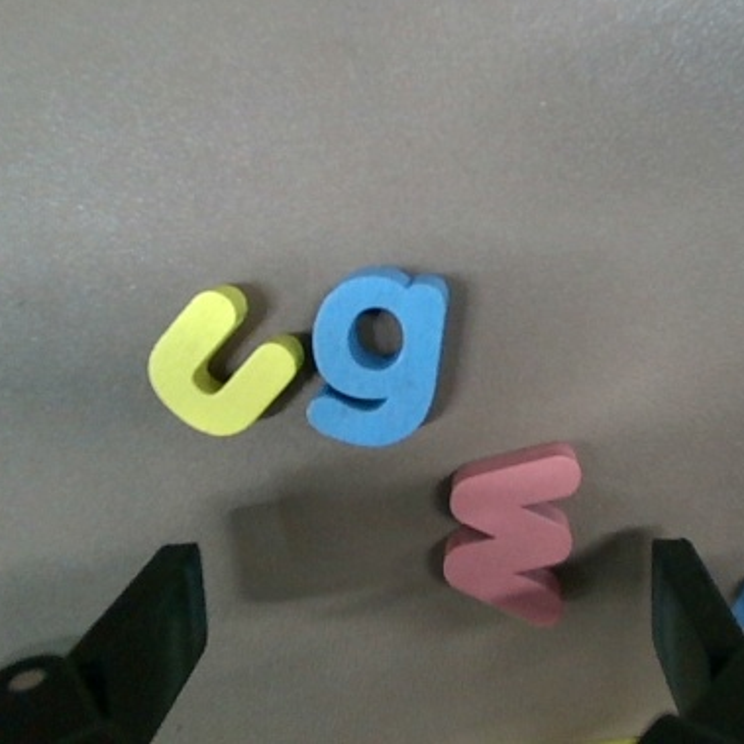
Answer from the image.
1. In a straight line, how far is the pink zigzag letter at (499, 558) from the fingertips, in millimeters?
22
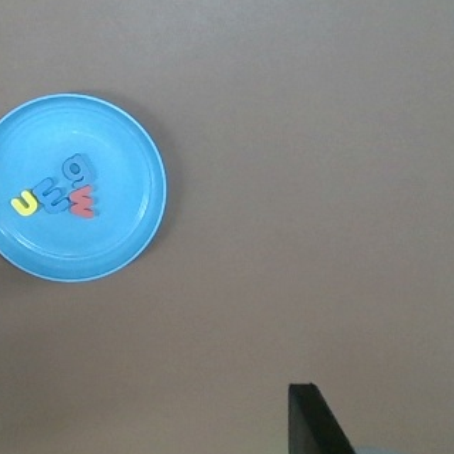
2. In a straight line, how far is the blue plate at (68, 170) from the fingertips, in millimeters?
430
